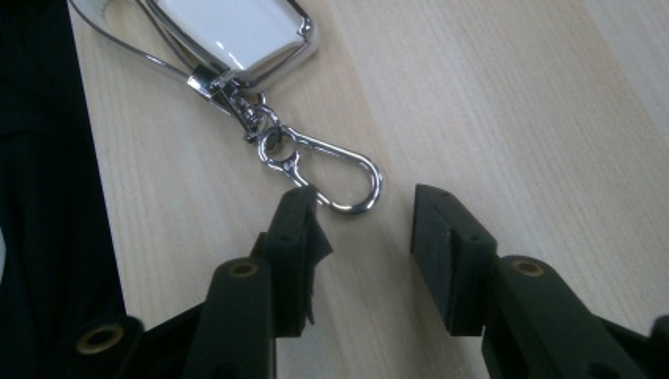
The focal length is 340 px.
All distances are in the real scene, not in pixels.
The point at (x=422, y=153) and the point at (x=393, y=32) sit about 5 cm from each other.
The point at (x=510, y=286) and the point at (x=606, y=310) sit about 6 cm from each other.
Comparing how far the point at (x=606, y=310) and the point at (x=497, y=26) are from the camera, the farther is the point at (x=497, y=26).
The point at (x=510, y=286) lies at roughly 6 cm from the camera.
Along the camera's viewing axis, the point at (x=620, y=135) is 11 cm out.
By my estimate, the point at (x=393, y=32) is 13 cm from the camera.
